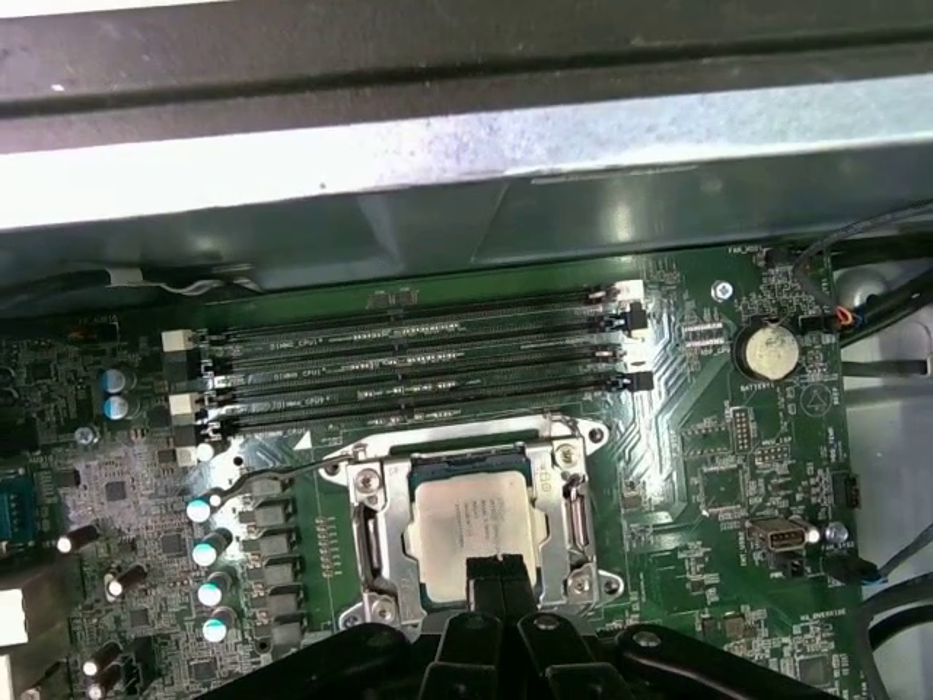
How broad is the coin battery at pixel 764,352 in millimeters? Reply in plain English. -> Something like 22 mm.
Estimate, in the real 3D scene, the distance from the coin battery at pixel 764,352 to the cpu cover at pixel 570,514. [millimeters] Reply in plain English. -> approx 90 mm
